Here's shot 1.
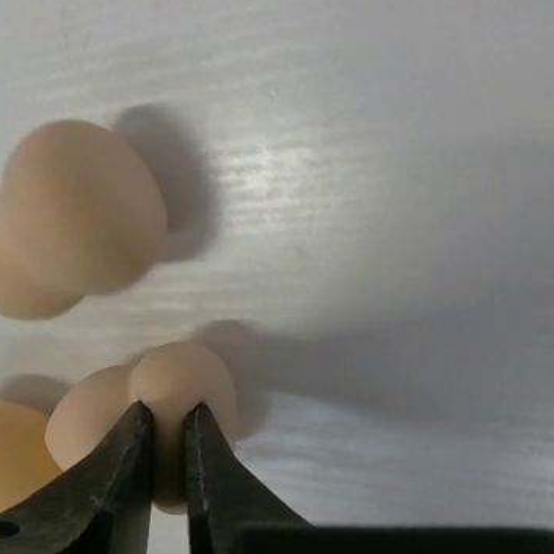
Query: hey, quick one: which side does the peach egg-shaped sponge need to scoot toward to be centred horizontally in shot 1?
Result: right
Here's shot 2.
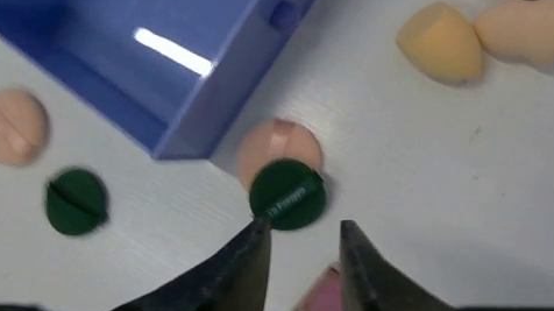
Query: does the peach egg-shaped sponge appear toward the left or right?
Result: right
